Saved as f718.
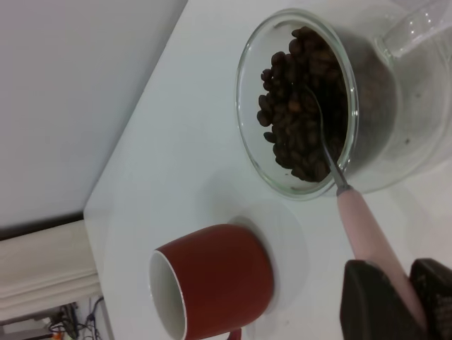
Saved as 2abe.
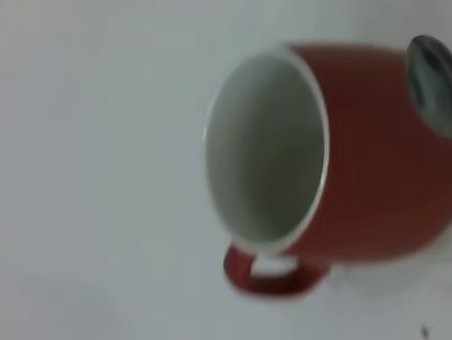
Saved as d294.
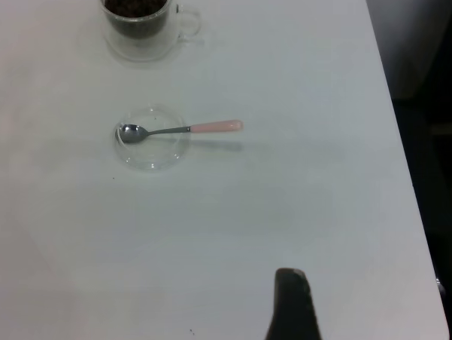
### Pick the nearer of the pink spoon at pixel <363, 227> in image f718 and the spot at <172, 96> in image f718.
the pink spoon at pixel <363, 227> in image f718

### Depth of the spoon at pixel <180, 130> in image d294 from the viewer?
about 536 mm

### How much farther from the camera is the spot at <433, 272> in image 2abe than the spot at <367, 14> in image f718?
112 mm

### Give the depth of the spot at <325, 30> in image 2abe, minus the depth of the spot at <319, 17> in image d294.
-216 mm

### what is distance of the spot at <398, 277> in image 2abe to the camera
about 378 mm

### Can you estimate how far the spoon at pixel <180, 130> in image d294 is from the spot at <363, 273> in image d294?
about 255 mm

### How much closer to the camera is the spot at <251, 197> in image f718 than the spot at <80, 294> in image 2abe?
237 mm

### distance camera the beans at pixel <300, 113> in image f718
about 209 mm

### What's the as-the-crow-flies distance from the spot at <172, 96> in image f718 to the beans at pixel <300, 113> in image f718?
about 301 mm

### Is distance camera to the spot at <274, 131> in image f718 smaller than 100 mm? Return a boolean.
false

